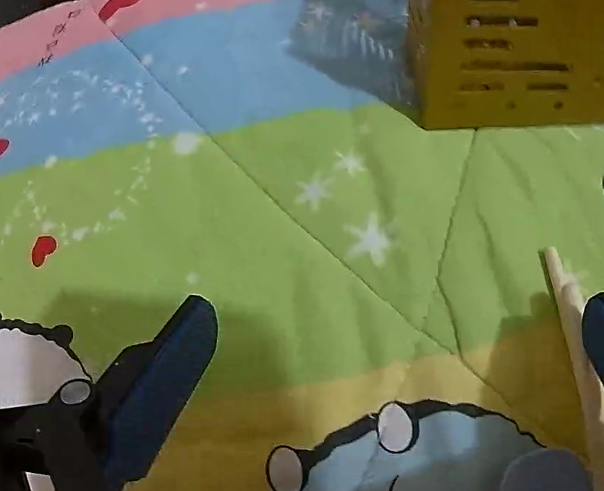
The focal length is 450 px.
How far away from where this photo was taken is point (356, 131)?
0.185 meters

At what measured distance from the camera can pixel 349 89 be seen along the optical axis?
0.654 feet

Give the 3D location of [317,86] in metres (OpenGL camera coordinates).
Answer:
(0.006, 0.075, -0.203)

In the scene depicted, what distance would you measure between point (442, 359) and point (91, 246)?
0.458 feet

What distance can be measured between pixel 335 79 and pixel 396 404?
15.1 cm

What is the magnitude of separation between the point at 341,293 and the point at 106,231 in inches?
3.94

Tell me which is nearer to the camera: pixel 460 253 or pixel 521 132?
pixel 460 253

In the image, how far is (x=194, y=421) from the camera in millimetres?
130

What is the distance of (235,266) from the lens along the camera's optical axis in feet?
0.517

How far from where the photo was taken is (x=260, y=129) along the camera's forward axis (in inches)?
7.60

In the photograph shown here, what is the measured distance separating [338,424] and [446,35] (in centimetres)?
13.9

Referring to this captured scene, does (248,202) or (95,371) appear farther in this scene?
(248,202)

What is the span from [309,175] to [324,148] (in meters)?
0.016

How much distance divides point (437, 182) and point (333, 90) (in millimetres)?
72

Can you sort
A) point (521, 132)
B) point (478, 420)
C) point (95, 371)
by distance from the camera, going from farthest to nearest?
point (521, 132)
point (95, 371)
point (478, 420)

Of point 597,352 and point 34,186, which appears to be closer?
point 597,352

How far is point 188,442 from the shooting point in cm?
12.6

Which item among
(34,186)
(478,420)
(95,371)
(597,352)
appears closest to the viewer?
(597,352)

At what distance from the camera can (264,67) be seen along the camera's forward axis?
0.217m

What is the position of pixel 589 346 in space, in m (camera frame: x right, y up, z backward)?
(0.073, -0.030, -0.097)

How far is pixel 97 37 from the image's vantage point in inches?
10.63

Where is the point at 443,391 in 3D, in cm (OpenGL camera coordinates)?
(3.9, -4.4, -12.2)

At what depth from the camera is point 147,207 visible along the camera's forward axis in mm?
178
